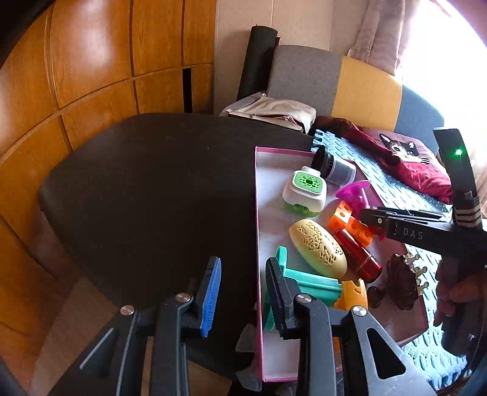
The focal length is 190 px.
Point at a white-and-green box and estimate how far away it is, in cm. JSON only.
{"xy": [304, 192], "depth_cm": 19.8}
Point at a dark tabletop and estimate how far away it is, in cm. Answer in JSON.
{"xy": [152, 189], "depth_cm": 27.7}
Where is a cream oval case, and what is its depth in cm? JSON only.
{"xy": [318, 248], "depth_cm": 16.4}
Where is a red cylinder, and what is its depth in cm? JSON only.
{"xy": [359, 259], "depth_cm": 16.3}
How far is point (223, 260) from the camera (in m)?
0.20
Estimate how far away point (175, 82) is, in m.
0.84
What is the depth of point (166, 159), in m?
0.34
